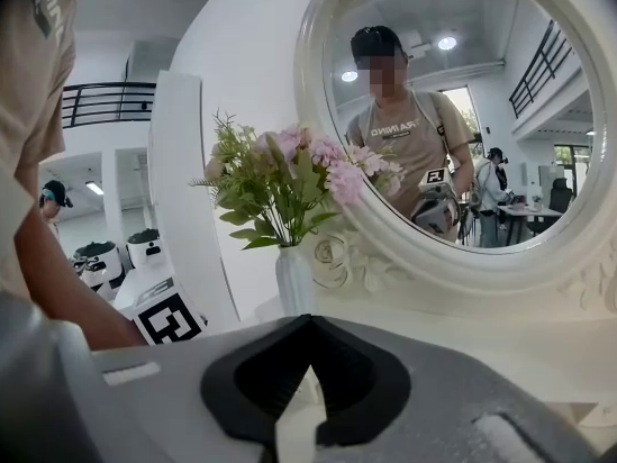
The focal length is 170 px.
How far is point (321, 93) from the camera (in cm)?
24.6
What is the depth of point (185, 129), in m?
0.663
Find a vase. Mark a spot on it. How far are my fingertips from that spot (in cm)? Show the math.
Where the fingertips would meet: pixel (300, 315), depth ≈ 10.7 cm
Vase: pixel (295, 278), depth ≈ 25.0 cm
Forward = object depth - fingertip depth = 25.0 - 10.7 = 14.3 cm
Right of the fingertips ≈ -1.7 cm
Down from the fingertips ≈ 1.2 cm
Total distance = sqrt(forward^2 + right^2 + down^2) = sqrt(14.3^2 + (-1.7)^2 + 1.2^2) = 14.5 cm
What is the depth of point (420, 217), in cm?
21.6
